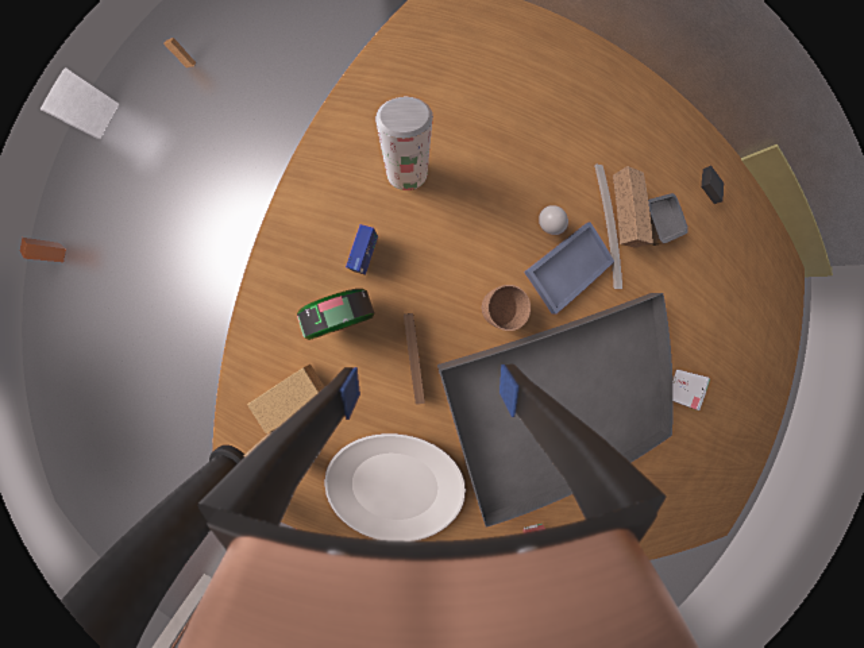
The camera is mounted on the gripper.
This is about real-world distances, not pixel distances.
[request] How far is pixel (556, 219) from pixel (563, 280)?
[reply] 85 millimetres.
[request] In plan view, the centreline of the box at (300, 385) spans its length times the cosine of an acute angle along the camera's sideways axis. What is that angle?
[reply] 31°.
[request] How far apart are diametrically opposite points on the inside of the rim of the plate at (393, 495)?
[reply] 193 millimetres.
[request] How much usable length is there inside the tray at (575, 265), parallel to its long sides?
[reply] 119 millimetres.
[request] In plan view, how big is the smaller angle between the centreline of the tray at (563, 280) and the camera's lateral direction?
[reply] 37°.
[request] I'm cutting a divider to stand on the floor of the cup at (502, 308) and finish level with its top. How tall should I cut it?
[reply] 38 millimetres.
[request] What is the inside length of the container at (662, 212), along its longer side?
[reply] 88 millimetres.
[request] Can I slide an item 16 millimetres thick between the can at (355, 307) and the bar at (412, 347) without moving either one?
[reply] Yep.
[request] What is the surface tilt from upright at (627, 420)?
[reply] 90°.
